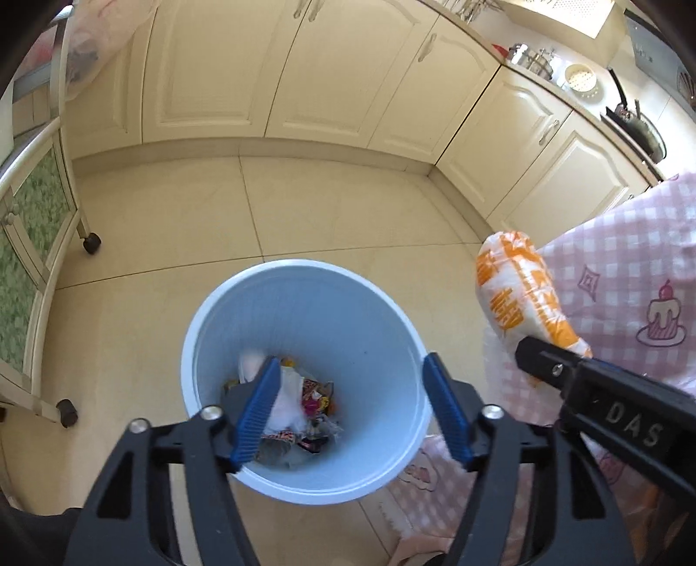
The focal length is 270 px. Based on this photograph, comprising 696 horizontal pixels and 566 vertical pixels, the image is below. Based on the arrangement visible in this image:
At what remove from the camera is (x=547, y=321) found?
12.4 centimetres

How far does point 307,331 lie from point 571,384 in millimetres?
299

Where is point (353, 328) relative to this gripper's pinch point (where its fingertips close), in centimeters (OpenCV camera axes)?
(0.3, 0.9, 17.8)

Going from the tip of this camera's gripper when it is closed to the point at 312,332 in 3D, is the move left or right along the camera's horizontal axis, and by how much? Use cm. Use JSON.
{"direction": "left", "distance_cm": 4.8}

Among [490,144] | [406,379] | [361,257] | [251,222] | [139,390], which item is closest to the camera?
[406,379]

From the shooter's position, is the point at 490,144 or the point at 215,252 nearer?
the point at 215,252

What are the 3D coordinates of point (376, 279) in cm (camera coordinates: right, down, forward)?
(6.6, -2.9, 69.3)

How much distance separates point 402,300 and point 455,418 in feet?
2.046

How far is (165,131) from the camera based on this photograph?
0.570 metres

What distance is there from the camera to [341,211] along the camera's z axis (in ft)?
2.654

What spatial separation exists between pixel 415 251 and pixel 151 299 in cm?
74.1

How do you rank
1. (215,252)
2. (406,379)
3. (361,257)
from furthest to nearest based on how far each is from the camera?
(361,257)
(215,252)
(406,379)

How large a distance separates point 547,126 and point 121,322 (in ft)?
4.640

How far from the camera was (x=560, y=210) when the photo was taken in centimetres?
72.7

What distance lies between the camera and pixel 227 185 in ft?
2.255

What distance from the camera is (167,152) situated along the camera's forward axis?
2.085 feet

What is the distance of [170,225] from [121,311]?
10.00 inches

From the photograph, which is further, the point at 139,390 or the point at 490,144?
the point at 490,144

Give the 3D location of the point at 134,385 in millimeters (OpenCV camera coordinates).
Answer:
(-377, 166, 332)

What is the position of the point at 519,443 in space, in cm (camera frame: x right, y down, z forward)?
(4.6, 4.2, 5.4)

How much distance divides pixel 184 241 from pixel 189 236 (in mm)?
21

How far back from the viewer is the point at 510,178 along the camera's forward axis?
0.882m

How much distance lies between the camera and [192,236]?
0.551 meters

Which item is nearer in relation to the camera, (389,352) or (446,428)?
(446,428)

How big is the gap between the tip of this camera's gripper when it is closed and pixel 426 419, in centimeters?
14.7

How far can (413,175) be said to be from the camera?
1.203 meters

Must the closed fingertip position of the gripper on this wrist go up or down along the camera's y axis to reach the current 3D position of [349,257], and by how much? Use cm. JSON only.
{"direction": "up", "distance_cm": 12.1}
